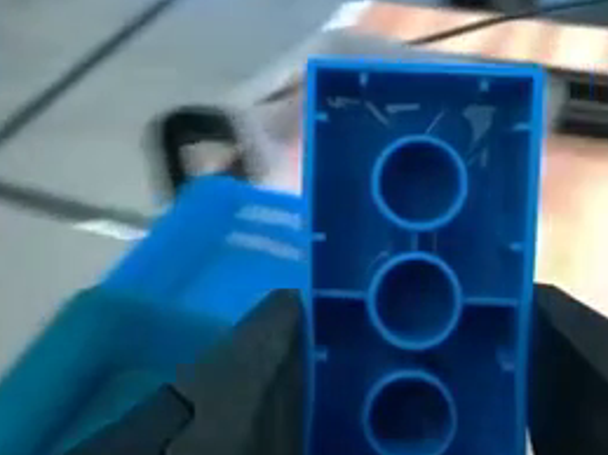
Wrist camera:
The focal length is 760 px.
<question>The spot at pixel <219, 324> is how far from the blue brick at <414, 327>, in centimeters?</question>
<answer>Roughly 31.9 cm.</answer>
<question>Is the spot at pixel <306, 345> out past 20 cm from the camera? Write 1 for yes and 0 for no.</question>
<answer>0</answer>
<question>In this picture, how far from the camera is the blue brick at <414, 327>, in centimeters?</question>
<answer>Roughly 10.3 cm.</answer>
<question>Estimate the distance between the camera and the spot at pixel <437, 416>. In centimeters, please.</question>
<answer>Roughly 10.3 cm.</answer>
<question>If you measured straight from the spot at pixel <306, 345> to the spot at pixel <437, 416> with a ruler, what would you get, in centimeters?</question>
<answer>Roughly 2.2 cm.</answer>
